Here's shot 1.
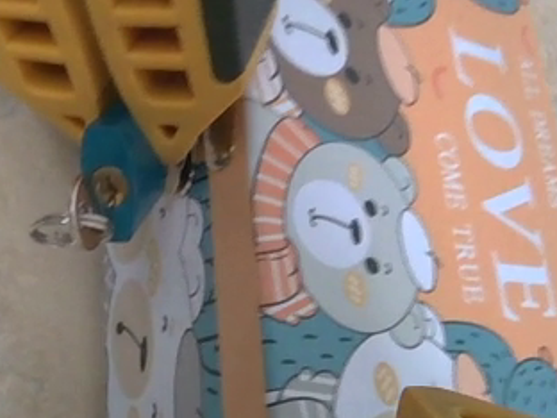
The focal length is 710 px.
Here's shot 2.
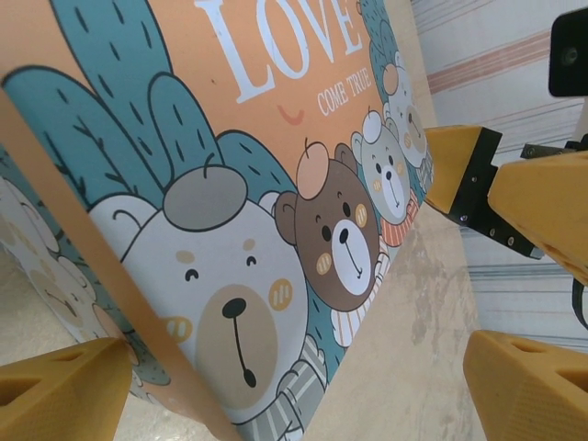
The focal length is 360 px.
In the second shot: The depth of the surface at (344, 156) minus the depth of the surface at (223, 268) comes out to 4.6 centimeters.
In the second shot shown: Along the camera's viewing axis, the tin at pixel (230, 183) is 8.3 centimeters out.
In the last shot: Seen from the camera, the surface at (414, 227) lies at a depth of 35.9 centimeters.
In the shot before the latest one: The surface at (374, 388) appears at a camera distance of 15.4 centimeters.
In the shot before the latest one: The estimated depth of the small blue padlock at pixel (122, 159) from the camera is 13.3 centimeters.
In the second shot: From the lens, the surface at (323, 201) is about 11.1 centimeters away.
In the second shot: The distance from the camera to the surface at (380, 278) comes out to 13.3 centimeters.
